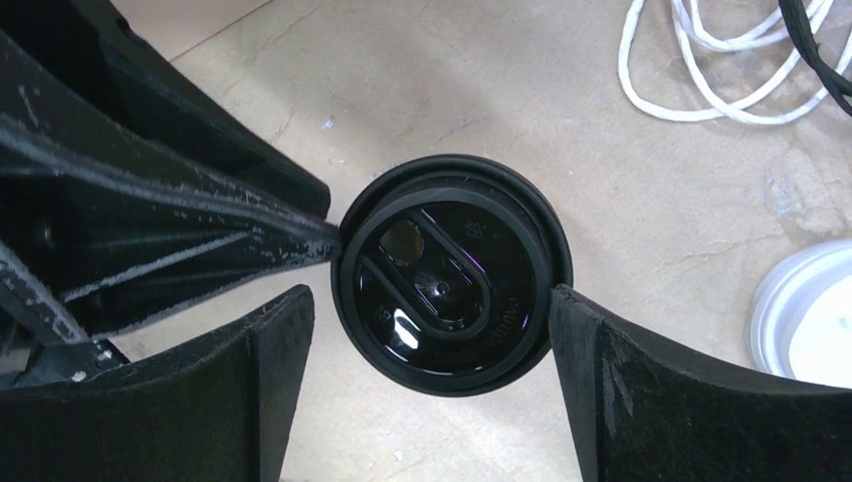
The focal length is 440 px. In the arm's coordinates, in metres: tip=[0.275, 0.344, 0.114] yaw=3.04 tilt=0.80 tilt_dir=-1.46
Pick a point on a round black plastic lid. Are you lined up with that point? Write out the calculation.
Round black plastic lid: pixel (448, 271)
Spot straight below the gripper: (430, 291)
Gap right in the picture ≈ 0.006 m
Gap up in the picture ≈ 0.007 m
Picture right, in the arm's axes = (cos(yaw), sin(yaw)) = (cos(3.04), sin(3.04)) = (-0.995, 0.101)
Picture up, in the arm's axes = (-sin(yaw), cos(yaw)) = (-0.101, -0.995)
Move = gap right * picture right + gap up * picture up = 0.006 * (-0.995, 0.101) + 0.007 * (-0.101, -0.995) = (-0.007, -0.006) m
Target = tip + move = (0.275, 0.344) + (-0.007, -0.006) = (0.268, 0.338) m
Distance to move = sqrt((-0.007)^2 + (-0.006)^2) = 0.009 m
Lined up (within 0.02 m)? 0.009 < 0.02, so yes
